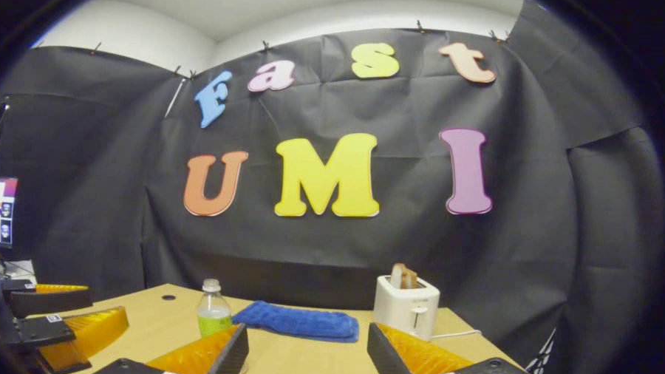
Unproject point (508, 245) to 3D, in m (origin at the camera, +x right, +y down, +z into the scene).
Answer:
(0.564, 0.174, 0.578)

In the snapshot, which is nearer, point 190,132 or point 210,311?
point 210,311

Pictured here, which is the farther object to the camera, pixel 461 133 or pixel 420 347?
pixel 461 133

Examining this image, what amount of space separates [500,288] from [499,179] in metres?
0.393

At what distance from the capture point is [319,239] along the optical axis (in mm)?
770

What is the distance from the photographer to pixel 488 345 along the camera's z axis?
0.363 meters

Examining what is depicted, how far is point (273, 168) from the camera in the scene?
0.895 m

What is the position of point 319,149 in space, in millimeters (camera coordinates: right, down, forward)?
(-45, -156, 866)

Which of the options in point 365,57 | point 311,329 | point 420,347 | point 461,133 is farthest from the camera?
point 365,57

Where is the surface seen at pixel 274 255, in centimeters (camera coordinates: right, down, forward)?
(-20.2, 26.9, 78.4)

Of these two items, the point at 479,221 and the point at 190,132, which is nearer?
the point at 479,221

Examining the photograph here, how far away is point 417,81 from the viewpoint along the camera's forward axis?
2.742 feet

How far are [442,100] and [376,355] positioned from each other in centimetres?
91.2

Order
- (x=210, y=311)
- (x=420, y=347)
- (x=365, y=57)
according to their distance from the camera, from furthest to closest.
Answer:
(x=365, y=57) > (x=210, y=311) > (x=420, y=347)

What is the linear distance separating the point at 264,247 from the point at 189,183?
541 mm

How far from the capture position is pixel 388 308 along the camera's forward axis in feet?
1.590

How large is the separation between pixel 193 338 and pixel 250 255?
424mm

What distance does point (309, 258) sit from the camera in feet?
2.481

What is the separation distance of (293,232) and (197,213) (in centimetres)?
47.2

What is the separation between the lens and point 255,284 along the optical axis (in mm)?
781

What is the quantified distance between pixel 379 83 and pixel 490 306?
1.009 m

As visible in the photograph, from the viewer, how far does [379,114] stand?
33.28 inches

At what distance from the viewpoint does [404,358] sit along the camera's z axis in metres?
0.081
